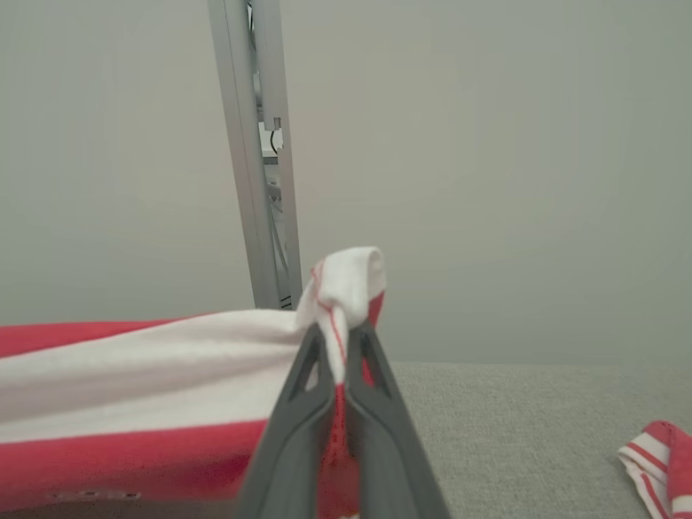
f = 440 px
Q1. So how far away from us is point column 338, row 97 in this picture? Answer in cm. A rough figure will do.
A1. 52 centimetres

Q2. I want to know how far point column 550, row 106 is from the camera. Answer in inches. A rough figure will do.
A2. 20 inches

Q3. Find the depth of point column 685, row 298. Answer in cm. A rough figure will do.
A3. 57 centimetres

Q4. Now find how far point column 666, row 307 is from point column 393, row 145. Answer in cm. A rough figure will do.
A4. 42 centimetres

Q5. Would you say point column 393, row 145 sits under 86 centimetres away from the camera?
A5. Yep

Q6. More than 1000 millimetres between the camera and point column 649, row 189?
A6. Nope

